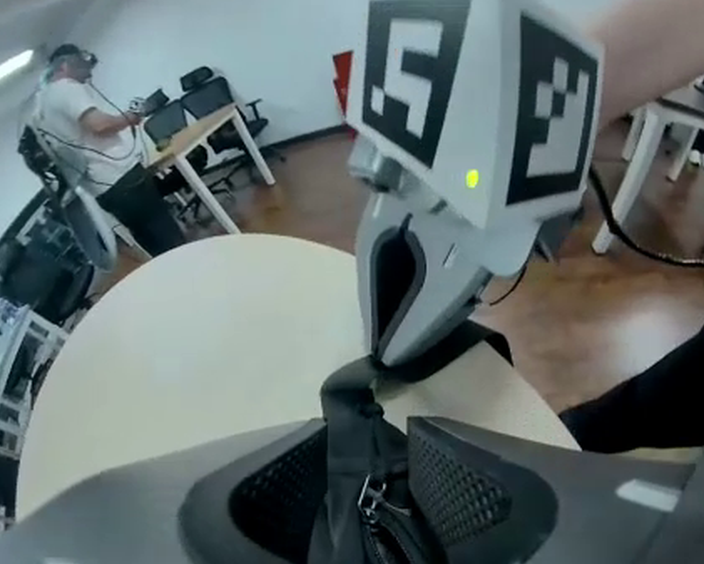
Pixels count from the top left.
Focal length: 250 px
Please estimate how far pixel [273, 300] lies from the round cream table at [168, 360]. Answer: Roughly 15.5 centimeters
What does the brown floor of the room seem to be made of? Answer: Wood or wood-look laminate
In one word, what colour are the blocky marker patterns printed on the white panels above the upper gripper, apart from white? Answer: Black
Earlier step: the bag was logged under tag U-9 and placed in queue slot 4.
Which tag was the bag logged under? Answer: The bag was logged under tag U-9.
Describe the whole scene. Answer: A gripper with square printed markers is pinching a black strap, while the gripper nearest the camera holds black material with a zipper. Below them is a round, pale tabletop. In the background, a person in a white T-shirt and a cap stands near a desk and office chairs.
